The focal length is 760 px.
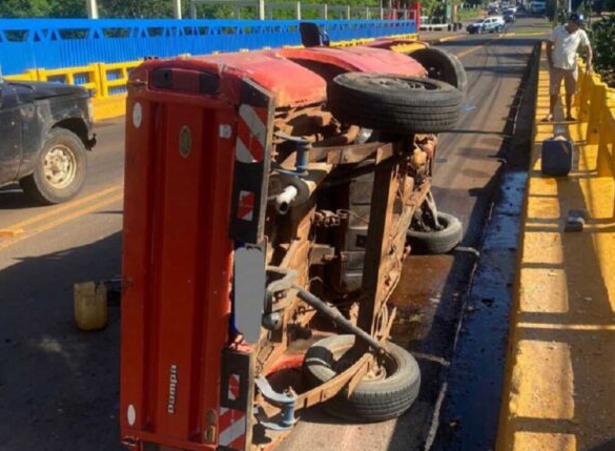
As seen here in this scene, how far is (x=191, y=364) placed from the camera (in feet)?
11.4

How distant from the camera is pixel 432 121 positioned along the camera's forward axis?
12.6 feet

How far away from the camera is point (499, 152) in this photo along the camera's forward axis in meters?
13.0

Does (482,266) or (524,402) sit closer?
(524,402)

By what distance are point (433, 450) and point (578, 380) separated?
86 cm

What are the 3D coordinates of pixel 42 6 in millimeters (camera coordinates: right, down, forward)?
(-12668, -10458, 37006)

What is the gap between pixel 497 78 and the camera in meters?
28.1

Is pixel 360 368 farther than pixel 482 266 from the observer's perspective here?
No

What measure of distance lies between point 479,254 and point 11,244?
4596 millimetres

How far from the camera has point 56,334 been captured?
5.43 meters

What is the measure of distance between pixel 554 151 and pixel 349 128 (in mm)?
4944

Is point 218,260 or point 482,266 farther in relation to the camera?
point 482,266

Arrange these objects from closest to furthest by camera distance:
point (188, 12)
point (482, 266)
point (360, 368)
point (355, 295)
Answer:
point (360, 368) < point (355, 295) < point (482, 266) < point (188, 12)

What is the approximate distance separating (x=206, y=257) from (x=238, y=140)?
545mm

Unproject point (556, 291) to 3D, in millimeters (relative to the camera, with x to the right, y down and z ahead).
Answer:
(1714, 455, 5192)

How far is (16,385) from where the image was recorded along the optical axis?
4729 millimetres

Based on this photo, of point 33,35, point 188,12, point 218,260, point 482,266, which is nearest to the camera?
point 218,260

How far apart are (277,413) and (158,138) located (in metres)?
1.45

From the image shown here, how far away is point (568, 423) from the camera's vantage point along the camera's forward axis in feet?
11.6

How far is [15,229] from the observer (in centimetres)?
801

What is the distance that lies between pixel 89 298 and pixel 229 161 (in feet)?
8.46

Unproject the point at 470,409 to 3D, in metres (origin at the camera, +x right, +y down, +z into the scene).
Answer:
(0.99, 1.12, 4.58)

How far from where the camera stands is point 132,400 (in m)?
3.64
